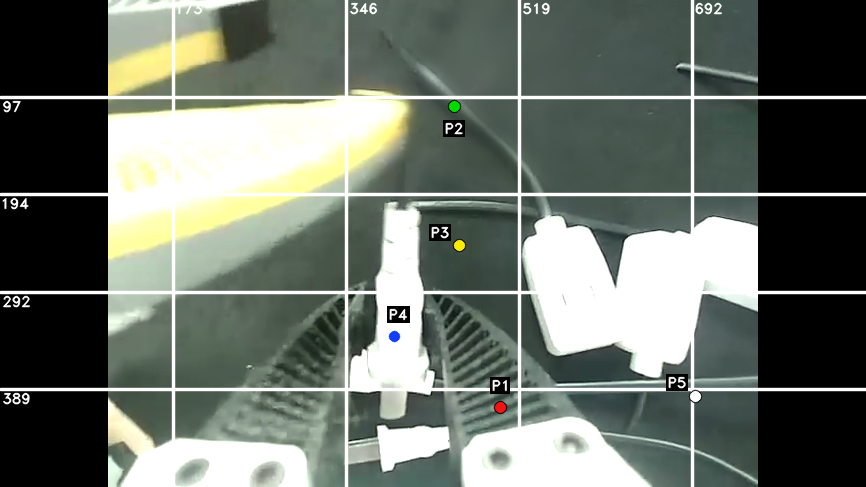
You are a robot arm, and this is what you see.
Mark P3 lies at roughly 8.4 inches from the camera.
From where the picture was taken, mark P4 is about 4.7 inches away.
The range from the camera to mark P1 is 3.5 inches.
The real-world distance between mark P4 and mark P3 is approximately 3.9 inches.
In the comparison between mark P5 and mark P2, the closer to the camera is mark P5.
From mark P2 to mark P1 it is 6.8 inches.
